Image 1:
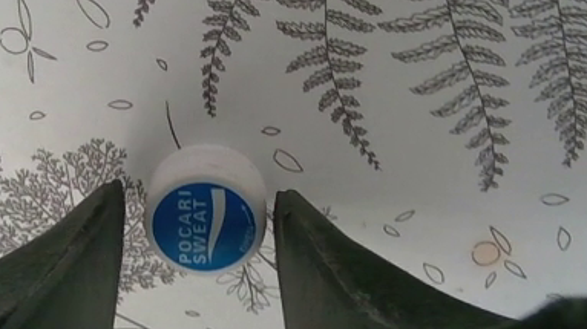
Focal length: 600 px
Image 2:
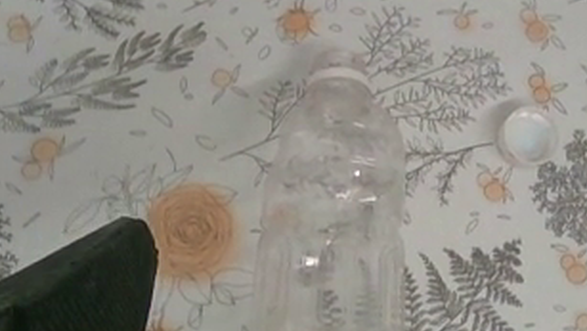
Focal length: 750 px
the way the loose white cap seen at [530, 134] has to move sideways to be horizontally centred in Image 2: left.
